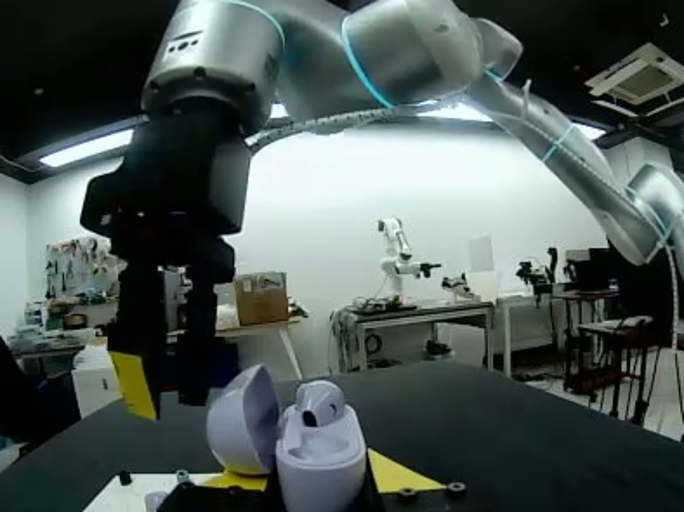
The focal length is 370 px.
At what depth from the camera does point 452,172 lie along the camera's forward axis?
3.344m

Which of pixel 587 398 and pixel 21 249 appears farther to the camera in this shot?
pixel 21 249

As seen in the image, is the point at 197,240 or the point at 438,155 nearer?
the point at 197,240

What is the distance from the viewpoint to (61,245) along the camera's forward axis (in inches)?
113.34

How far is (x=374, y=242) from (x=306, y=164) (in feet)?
3.046

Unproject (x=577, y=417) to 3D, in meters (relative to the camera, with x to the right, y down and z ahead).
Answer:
(0.263, 0.165, 0.314)

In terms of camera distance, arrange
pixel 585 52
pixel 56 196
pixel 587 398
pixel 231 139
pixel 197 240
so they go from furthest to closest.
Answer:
pixel 56 196 → pixel 585 52 → pixel 587 398 → pixel 231 139 → pixel 197 240

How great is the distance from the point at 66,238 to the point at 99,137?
43.49 inches

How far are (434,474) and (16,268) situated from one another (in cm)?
409.9

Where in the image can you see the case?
(316,476)

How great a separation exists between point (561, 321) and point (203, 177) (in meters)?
3.771

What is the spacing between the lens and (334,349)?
298.7 centimetres

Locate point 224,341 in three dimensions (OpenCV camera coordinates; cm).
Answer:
(-89.9, 63.6, 265.2)

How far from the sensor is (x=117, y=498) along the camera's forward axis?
0.208m

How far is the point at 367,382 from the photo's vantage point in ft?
1.935

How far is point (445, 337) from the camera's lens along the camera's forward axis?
3.104 m

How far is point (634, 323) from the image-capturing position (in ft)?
2.616

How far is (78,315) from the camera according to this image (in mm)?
2747
